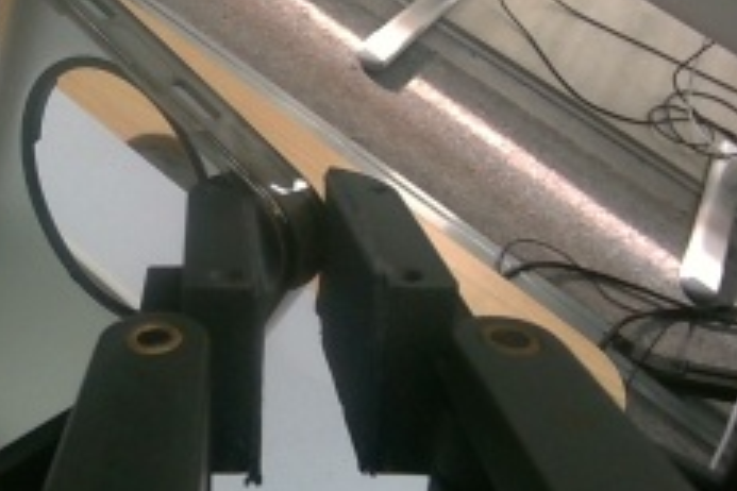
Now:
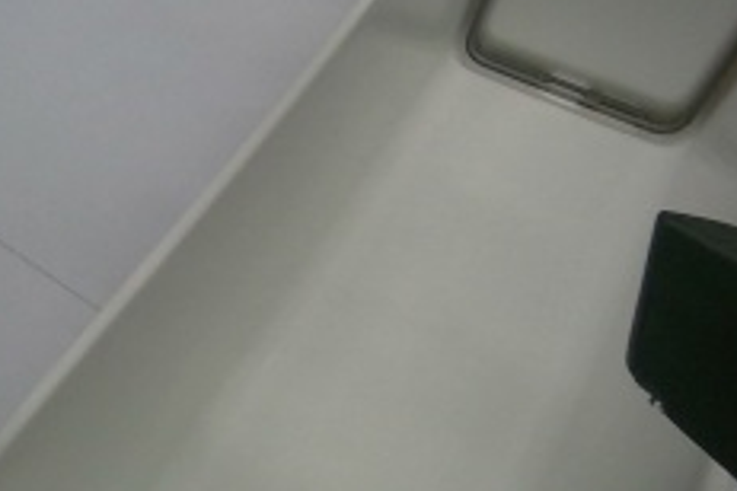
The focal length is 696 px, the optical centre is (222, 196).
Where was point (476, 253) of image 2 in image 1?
out of view
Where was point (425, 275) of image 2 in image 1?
out of view
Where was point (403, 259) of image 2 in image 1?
out of view
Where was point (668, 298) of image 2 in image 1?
on the gripper
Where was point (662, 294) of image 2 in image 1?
on the gripper
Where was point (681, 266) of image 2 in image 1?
on the gripper
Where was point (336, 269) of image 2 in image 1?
out of view
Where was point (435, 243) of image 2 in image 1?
out of view
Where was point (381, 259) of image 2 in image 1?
out of view
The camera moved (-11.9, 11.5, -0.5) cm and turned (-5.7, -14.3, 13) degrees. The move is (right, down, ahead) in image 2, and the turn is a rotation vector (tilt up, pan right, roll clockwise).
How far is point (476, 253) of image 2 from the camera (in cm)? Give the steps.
In image 1: out of view, so can't triangulate
Depth by eye ≈ 22.6 cm
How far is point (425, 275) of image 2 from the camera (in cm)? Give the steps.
In image 1: out of view, so can't triangulate
Depth by eye ≈ 22.4 cm
